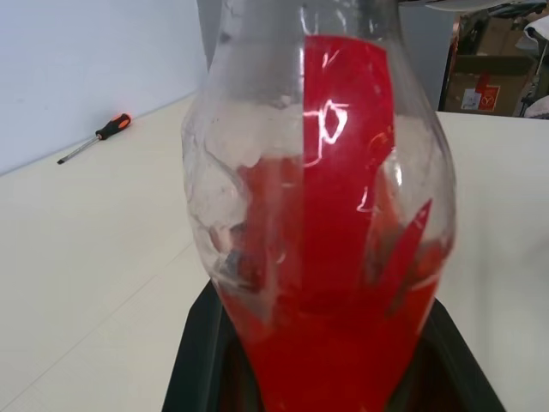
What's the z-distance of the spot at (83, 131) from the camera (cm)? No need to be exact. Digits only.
64
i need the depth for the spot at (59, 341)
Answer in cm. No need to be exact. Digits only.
26
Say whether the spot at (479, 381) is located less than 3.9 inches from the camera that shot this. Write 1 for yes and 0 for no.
1
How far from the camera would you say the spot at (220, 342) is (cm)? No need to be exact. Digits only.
6
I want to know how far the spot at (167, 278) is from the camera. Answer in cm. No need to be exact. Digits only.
31
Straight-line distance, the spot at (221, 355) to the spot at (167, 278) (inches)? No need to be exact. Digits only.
10
